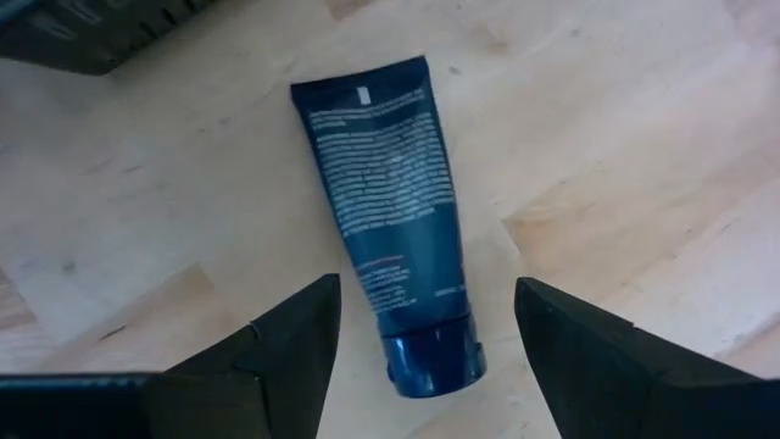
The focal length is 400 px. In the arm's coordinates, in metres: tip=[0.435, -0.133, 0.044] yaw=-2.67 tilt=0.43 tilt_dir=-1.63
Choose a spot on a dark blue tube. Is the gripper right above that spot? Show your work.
Dark blue tube: at (384, 244)
Spot straight below the gripper: (429, 292)
Offset right in the image ≈ -0.012 m
Offset up in the image ≈ 0.013 m
Image right, in the arm's axes = (cos(yaw), sin(yaw)) = (cos(-2.67), sin(-2.67)) = (-0.891, -0.454)
Image up, in the arm's axes = (-sin(yaw), cos(yaw)) = (0.454, -0.891)
Move = offset right * image right + offset up * image up = -0.012 * (-0.891, -0.454) + 0.013 * (0.454, -0.891) = (0.017, -0.006) m
New position = tip + move = (0.435, -0.133) + (0.017, -0.006) = (0.452, -0.139) m
Distance to move = sqrt(0.017^2 + (-0.006)^2) = 0.018 m
Lined up (within 0.02 m)? 0.018 < 0.02, so yes
